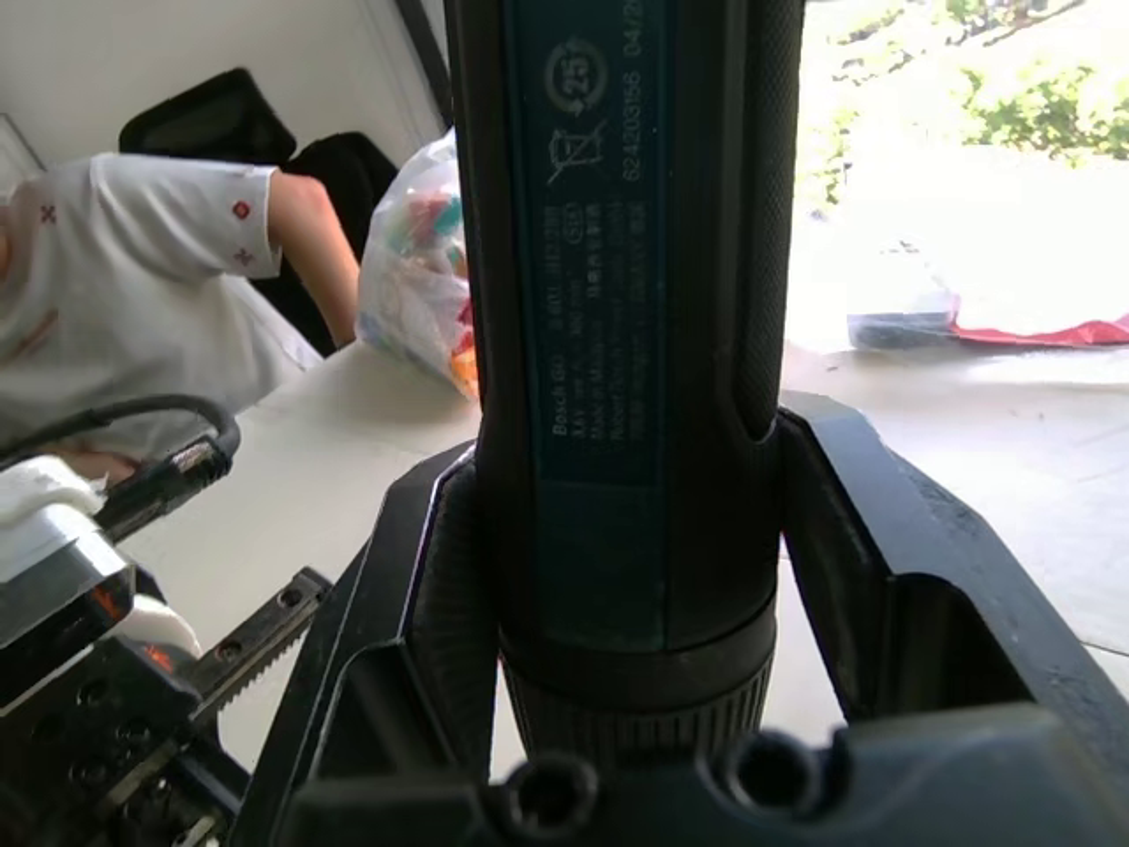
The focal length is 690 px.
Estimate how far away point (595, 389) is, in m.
0.068
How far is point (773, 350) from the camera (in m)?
0.070
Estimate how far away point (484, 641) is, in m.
0.080
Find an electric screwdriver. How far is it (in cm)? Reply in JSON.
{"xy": [628, 127], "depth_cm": 6.0}
